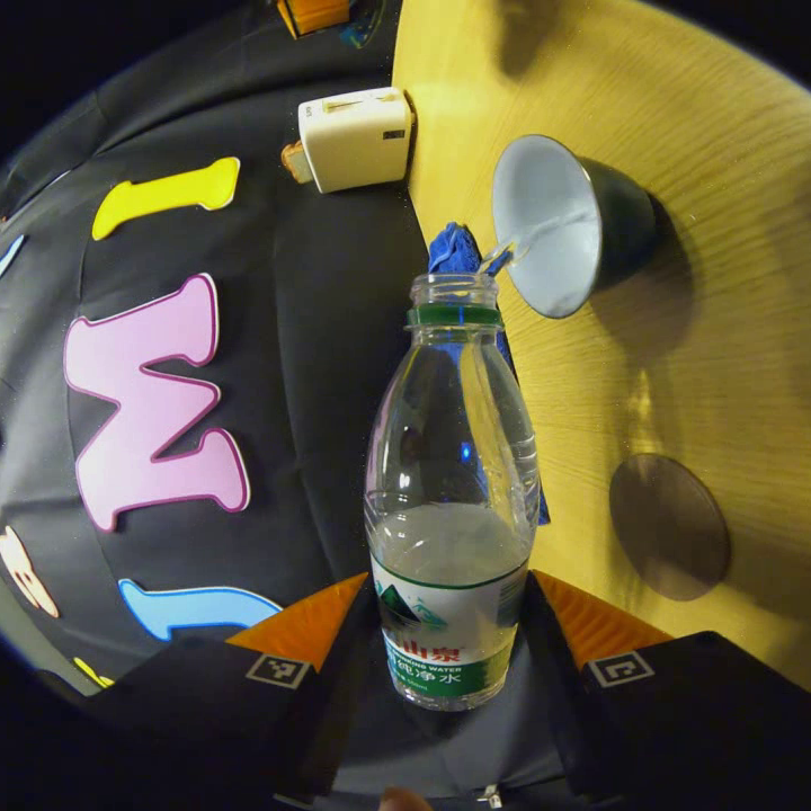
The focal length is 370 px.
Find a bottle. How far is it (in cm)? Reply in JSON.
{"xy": [449, 495], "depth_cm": 9.8}
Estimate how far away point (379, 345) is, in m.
0.527
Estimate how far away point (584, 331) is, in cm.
18.4
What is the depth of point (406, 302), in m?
0.552
